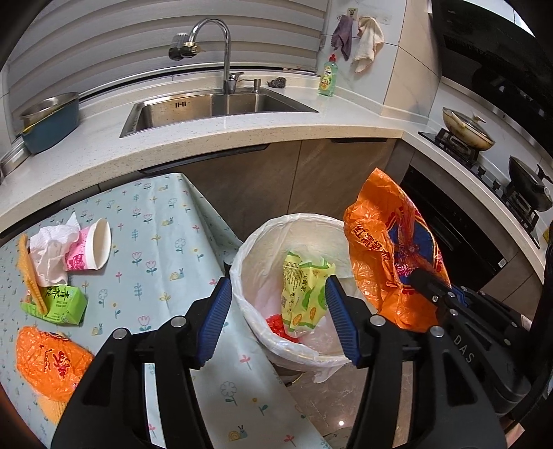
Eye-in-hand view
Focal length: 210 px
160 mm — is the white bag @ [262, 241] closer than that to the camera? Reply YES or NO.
NO
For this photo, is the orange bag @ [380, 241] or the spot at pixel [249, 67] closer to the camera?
the orange bag @ [380, 241]
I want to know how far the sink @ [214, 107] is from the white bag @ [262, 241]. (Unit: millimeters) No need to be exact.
705 mm
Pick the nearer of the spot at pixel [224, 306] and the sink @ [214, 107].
the spot at pixel [224, 306]
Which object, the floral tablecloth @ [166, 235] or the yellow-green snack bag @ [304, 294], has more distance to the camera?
the yellow-green snack bag
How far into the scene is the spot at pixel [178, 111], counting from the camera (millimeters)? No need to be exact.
699 mm
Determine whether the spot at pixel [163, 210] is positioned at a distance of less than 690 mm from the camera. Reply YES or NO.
YES
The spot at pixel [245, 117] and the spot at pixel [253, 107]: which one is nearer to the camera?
the spot at pixel [245, 117]
